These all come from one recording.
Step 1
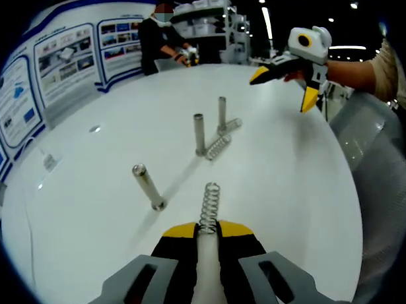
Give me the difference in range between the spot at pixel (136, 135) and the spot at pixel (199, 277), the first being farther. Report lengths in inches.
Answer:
About 6.7 inches further away.
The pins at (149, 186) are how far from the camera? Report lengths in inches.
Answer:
The camera is 4.2 inches from the pins at (149, 186).
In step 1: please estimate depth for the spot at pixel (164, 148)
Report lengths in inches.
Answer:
Somewhere near 8.4 inches.
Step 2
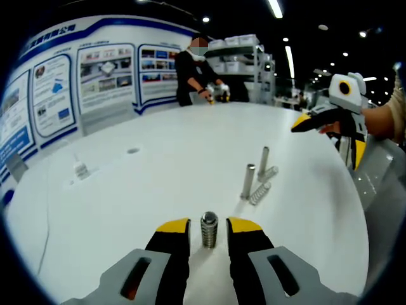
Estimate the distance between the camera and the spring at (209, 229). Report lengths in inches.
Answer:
4.1 inches or so.
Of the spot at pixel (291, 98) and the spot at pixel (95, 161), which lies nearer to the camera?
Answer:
The spot at pixel (95, 161), by the look of it.
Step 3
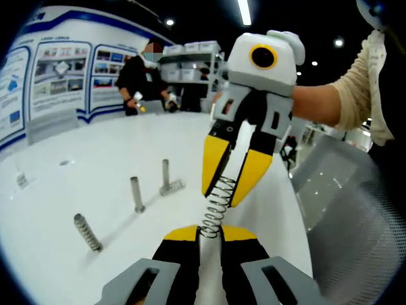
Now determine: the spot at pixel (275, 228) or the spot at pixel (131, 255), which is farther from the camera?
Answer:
It's the spot at pixel (275, 228).
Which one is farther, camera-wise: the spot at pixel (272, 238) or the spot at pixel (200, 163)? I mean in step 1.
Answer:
The spot at pixel (200, 163), I'd say.
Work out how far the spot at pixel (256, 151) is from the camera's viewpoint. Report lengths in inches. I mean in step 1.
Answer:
It's about 7.7 inches away.
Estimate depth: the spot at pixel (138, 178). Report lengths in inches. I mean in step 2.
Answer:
The depth is 9.7 inches.
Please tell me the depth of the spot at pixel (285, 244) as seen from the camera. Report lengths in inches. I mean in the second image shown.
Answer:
Roughly 4.5 inches.
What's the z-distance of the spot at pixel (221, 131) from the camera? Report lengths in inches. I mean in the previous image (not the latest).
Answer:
It's 19.0 inches away.
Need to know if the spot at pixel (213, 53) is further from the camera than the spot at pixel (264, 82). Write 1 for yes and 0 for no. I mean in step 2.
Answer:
0
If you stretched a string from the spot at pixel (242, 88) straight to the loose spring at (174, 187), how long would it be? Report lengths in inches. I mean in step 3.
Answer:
The distance is about 8.1 inches.
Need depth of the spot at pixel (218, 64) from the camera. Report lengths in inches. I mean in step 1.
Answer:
I'd estimate 49.9 inches.
